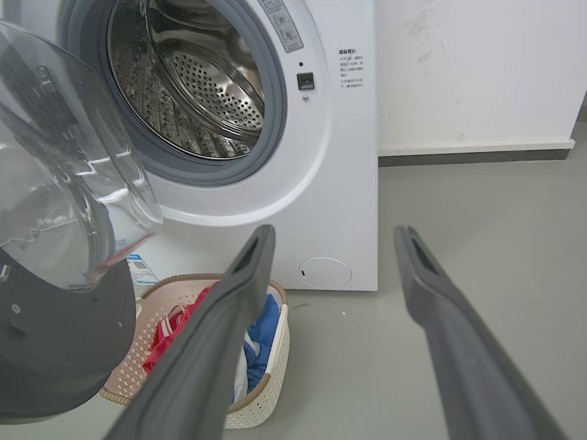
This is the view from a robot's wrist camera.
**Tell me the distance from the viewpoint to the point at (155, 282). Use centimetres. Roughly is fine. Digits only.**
79

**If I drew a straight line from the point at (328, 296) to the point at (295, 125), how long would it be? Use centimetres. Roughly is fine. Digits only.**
42

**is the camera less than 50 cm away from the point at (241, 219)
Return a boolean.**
False

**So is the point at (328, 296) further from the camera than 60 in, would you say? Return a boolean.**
False

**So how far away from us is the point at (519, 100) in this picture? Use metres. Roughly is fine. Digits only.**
0.86

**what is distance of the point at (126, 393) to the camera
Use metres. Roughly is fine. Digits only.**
0.51

